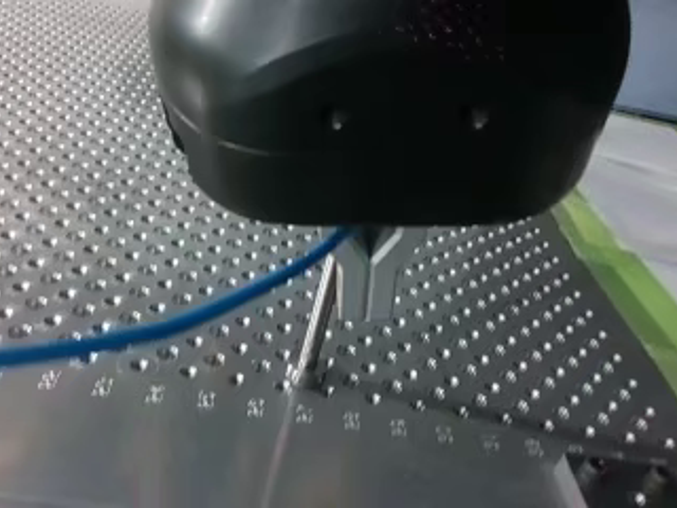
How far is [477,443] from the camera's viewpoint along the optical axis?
268mm

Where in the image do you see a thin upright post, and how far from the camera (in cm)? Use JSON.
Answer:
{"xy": [318, 322], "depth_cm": 26.3}

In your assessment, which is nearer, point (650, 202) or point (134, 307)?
point (134, 307)

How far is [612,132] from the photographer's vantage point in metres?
0.795

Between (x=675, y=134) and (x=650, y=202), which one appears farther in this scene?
(x=675, y=134)

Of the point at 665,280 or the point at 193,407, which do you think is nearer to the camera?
the point at 193,407

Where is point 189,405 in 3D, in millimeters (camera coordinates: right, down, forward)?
(-58, 59, 249)

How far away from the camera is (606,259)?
45.5 centimetres

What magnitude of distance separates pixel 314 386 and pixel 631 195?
443 mm

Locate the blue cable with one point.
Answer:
(125,337)

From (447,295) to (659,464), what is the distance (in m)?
0.132

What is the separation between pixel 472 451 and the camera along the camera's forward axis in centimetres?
26.4

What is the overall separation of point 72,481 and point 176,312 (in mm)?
100

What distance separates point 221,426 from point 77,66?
41.3cm

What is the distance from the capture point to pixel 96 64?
21.88 inches

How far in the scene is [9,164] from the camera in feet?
1.237

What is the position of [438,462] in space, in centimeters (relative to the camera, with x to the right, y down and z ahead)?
(4.0, 8.3, 25.5)

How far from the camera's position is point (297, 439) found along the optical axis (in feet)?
0.811

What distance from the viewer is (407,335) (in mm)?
322
